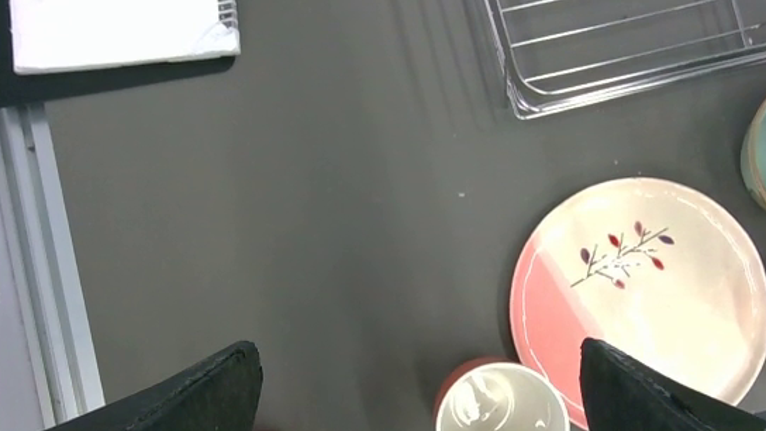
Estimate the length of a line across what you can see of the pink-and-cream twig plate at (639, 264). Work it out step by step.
Real span ≈ 20.7 cm
Edge pixels: (511, 318), (765, 278)
Span in the image = sqrt((765 - 511)^2 + (318 - 278)^2) = 257 px
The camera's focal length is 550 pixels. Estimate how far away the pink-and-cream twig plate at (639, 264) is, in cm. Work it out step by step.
Distance from the camera = focal length * real span / span in the image = 550 * 20.7 / 257 = 44.3 cm
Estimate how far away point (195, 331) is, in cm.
43.8
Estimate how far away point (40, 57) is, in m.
0.440
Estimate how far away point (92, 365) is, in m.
0.440
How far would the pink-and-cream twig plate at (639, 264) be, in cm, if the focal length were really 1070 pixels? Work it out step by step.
Distance from the camera = focal length * real span / span in the image = 1070 * 20.7 / 257 = 86.2 cm
